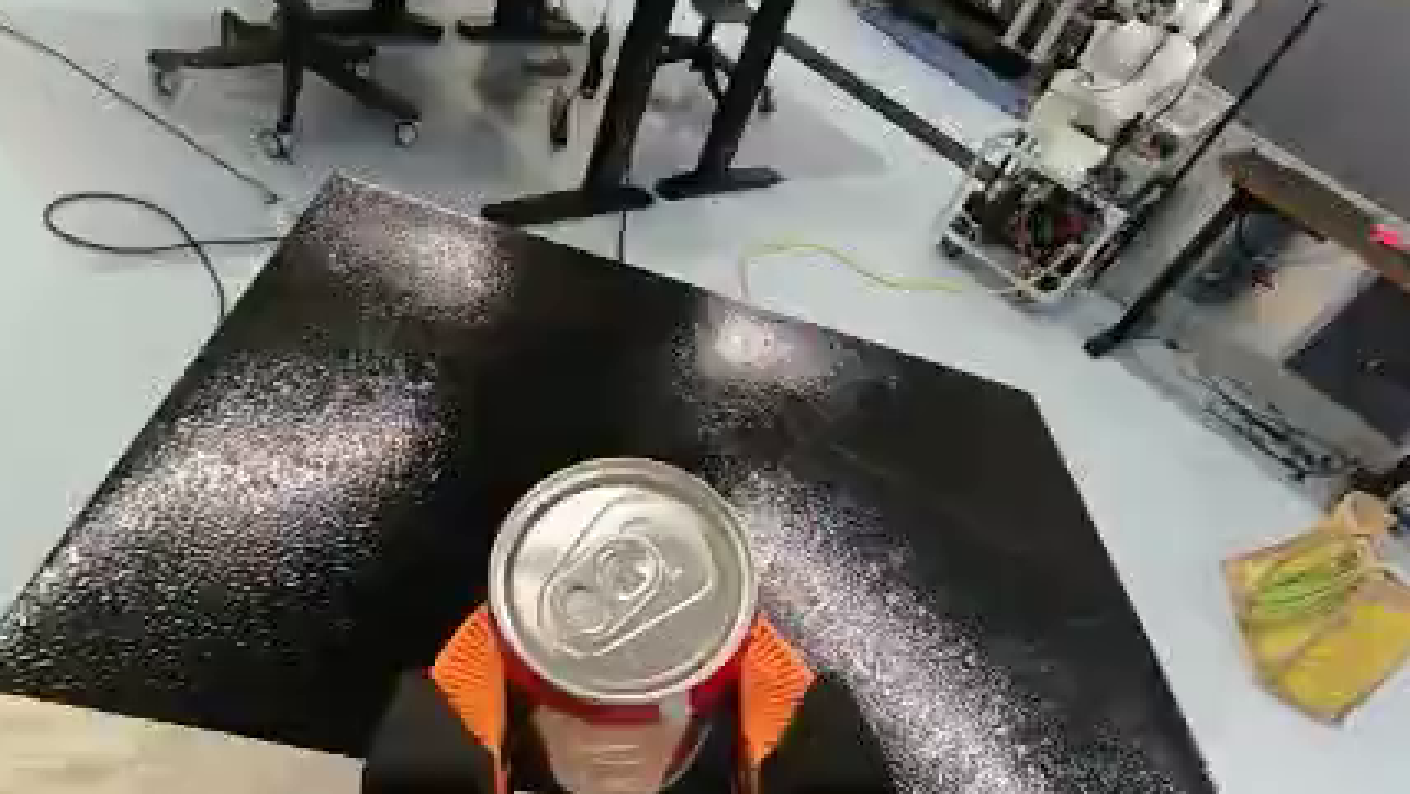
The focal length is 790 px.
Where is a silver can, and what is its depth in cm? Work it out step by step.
Pixel: (617, 561)
Opposite edges: (507, 666), (757, 583)
Span in pixels = √((757 - 507)² + (666 - 583)²) = 263 px
Actual span ≈ 5.7 cm
Distance = focal length · actual span / span in pixels = 790 · 5.7 / 263 = 17.1 cm
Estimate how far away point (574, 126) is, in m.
2.589
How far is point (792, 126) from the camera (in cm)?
320.5
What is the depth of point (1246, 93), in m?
2.392
